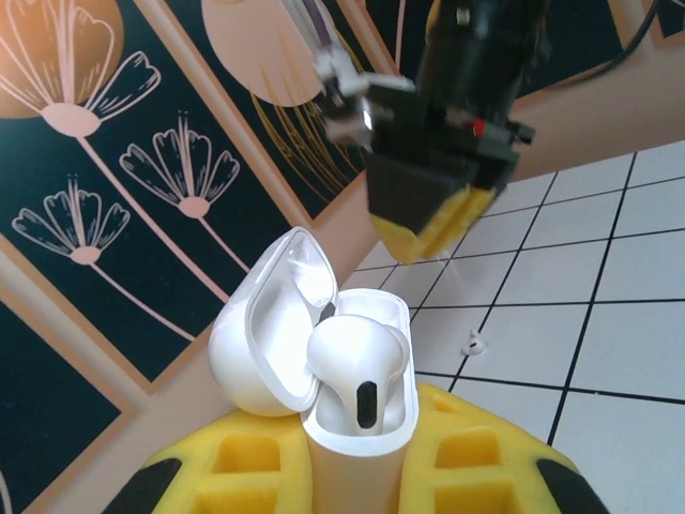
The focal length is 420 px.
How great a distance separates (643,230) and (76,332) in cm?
61.5

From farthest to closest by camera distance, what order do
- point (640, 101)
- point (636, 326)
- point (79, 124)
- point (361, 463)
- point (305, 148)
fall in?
point (305, 148) > point (640, 101) > point (79, 124) > point (636, 326) > point (361, 463)

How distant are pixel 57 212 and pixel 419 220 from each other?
1.423 feet

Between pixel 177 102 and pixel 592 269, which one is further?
pixel 177 102

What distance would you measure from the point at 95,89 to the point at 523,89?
598mm

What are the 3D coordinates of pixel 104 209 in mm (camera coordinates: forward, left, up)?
(504, 283, 60)

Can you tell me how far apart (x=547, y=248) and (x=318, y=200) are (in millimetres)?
380

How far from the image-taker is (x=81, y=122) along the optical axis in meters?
0.499

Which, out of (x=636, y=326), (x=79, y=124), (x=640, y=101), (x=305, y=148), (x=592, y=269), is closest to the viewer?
(x=636, y=326)

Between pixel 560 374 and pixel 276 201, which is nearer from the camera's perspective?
pixel 560 374

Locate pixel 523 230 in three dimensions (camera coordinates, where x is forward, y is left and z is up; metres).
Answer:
(0.548, -0.238, 0.037)

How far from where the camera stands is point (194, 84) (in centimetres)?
60.2

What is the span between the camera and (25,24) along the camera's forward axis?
0.472 m

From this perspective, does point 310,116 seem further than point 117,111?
Yes

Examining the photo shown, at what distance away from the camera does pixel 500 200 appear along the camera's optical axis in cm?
65.2

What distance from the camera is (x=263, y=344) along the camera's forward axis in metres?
0.071

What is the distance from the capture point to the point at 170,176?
0.563 metres

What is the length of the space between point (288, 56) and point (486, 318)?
1.819 ft

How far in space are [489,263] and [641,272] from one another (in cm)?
17.1

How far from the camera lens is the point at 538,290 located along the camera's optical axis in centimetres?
43.9

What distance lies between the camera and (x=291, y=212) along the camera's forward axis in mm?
689

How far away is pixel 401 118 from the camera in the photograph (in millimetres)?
217

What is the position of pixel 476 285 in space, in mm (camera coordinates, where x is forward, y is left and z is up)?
(509, -164, -31)
